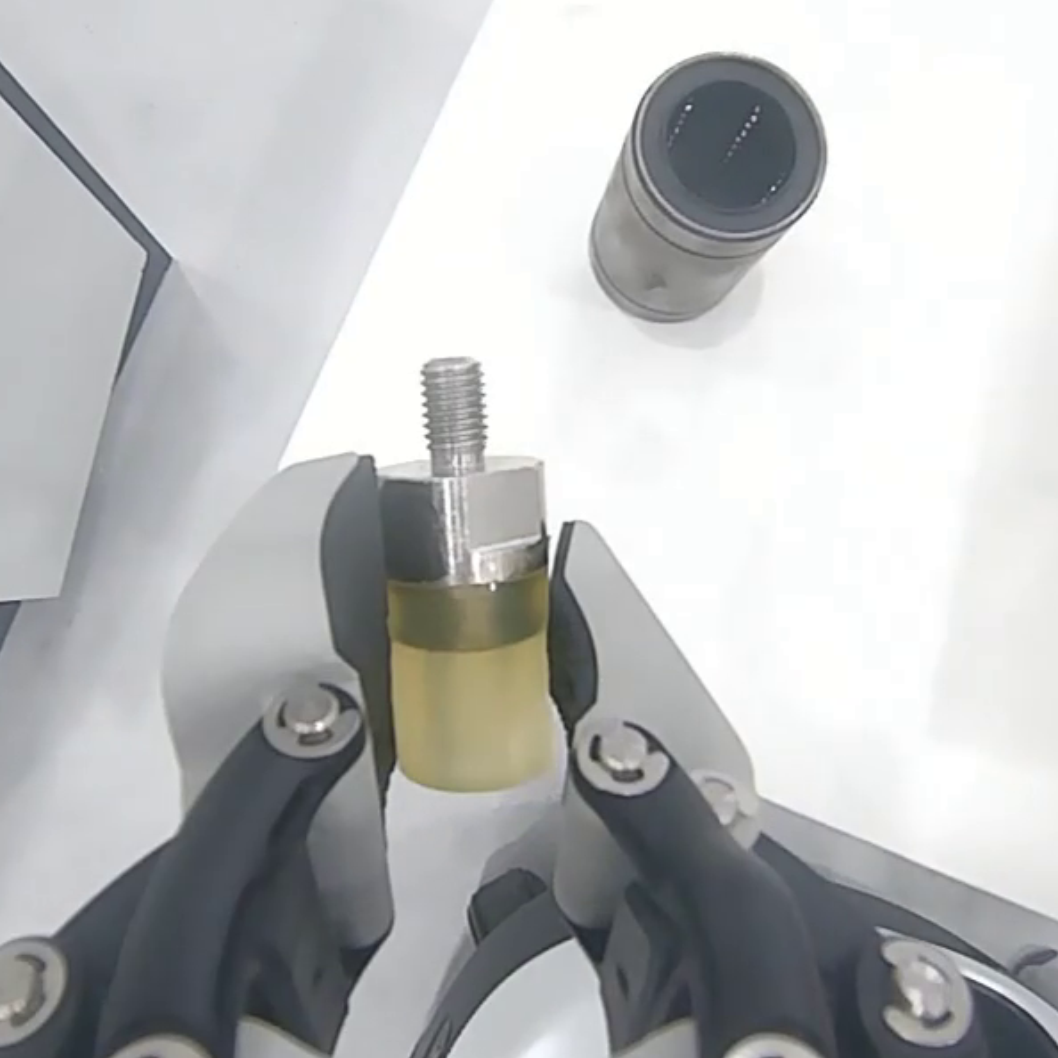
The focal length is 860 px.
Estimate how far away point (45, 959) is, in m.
0.071
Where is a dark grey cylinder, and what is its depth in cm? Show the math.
Position in the image: (718, 166)
Endpoints: (631, 122), (767, 251)
Size in the image = √((767 − 631)² + (251 − 122)²) = 187 px
Real size ≈ 4.8 cm
Distance = focal length × real size ÷ size in the image = 860 × 4.8 ÷ 187 = 22.1 cm
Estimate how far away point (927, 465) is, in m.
0.286
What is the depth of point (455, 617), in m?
0.122
